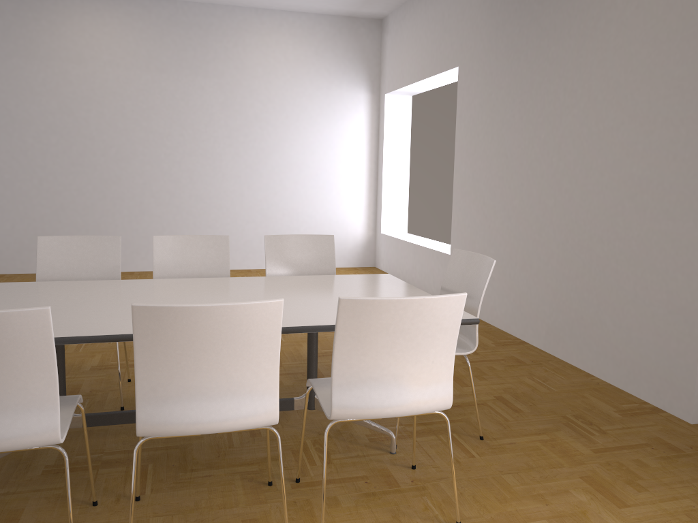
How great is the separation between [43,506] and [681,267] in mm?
3383

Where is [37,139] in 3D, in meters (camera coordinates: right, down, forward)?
(-3.87, -1.36, 7.49)

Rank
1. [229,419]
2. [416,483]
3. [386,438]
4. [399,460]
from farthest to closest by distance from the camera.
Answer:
1. [386,438]
2. [399,460]
3. [416,483]
4. [229,419]

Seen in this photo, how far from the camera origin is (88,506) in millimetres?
2409

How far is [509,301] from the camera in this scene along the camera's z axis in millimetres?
5230

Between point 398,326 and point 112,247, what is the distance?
2.32m

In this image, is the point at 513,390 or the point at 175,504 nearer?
the point at 175,504

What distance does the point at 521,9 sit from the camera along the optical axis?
4999 millimetres

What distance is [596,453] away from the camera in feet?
9.75

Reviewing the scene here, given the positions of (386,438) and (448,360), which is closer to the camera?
(448,360)

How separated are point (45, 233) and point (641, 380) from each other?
22.8 feet

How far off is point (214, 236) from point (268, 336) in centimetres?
203

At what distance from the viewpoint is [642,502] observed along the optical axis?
8.30 ft

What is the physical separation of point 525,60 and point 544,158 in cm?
87

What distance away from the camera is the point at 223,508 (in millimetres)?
2417

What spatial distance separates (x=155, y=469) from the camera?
272 centimetres

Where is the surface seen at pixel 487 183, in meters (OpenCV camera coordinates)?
(1.28, -0.60, 5.58)

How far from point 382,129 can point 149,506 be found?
678 cm

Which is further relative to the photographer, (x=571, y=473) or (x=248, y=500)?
(x=571, y=473)

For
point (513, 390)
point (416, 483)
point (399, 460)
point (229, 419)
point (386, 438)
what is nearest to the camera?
point (229, 419)

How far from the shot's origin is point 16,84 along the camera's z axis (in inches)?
290

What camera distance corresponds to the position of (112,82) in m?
7.64

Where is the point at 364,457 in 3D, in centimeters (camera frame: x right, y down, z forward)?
(7, 99, 288)
